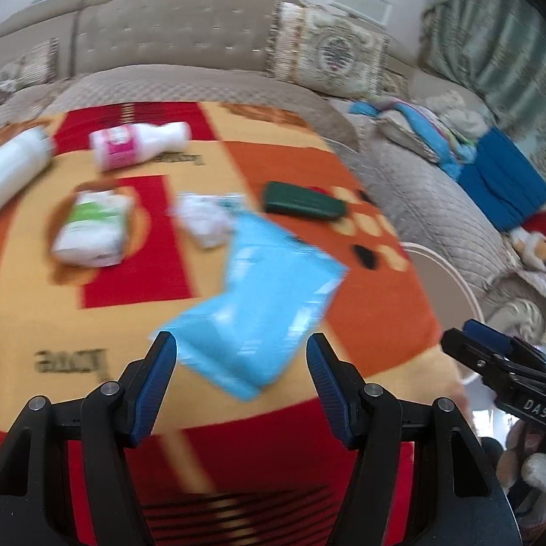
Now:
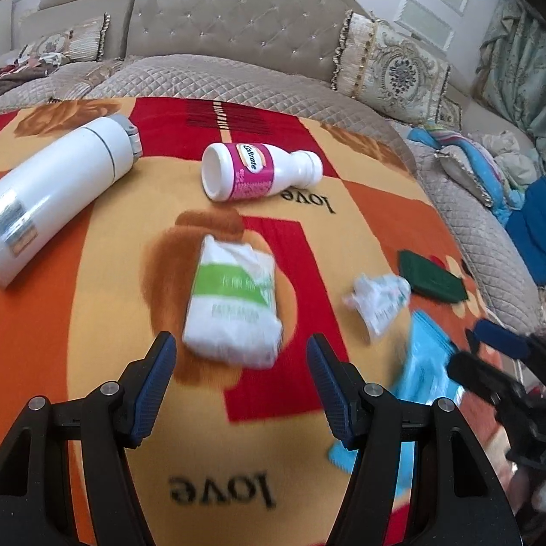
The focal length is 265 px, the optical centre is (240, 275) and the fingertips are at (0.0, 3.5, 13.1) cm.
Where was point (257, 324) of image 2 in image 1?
[98, 233]
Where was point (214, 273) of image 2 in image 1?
[78, 209]
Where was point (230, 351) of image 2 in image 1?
[78, 253]
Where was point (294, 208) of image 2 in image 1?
[166, 166]
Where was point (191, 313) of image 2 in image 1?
[60, 235]
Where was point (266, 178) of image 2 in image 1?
[130, 147]
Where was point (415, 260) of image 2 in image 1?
[281, 187]
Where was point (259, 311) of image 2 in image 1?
[101, 225]
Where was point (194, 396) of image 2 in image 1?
[62, 291]
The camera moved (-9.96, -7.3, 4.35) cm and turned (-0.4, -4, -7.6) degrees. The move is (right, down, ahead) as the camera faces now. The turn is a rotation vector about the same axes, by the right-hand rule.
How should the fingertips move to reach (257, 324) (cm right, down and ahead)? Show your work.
Match in image 1: (98, 233)
Lens distortion: too large to triangulate
Depth ≈ 14.3 cm
Right of the camera = (x - centre x) × depth / focal length = (257 - 240) × 14.3 / 265 = 0.9 cm
Down from the camera = (y - centre y) × depth / focal length = (324 - 275) × 14.3 / 265 = 2.6 cm
Offset = (right, down, depth) - fingertips = (0.9, 2.6, 14.3) - (0.0, 3.5, 13.1) = (0.9, -0.9, 1.2) cm
Between the fingers? maybe
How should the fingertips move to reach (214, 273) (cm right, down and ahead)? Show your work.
Match in image 1: (78, 209)
Lens distortion: too large to triangulate
Depth ≈ 15.5 cm
Right of the camera = (x - centre x) × depth / focal length = (214 - 240) × 15.5 / 265 = -1.5 cm
Down from the camera = (y - centre y) × depth / focal length = (273 - 275) × 15.5 / 265 = -0.1 cm
Offset = (right, down, depth) - fingertips = (-1.5, -0.1, 15.5) - (0.0, 3.5, 13.1) = (-1.5, -3.6, 2.4) cm
Between the fingers? no
